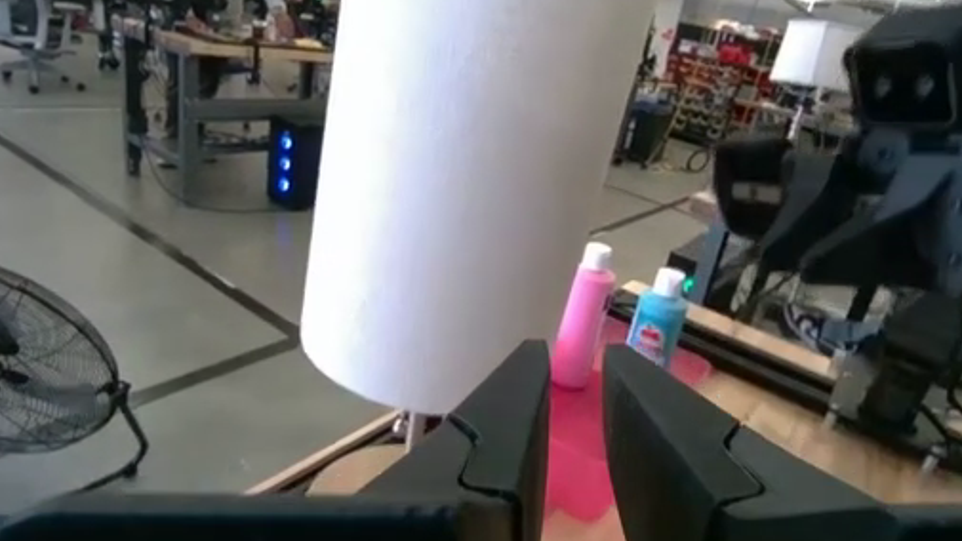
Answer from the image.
Will moving the gripper forward by 20cm overshoot the pink tray located at column 580, row 480 at the fingertips?
Answer:
no
If the robot's other arm moved the pink tray located at column 580, row 480 into line with this gripper, toward which side of the image would it move it?
Answer:
left
Is the tall white cylinder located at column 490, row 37 farther right than the robot hand?
Answer:
no
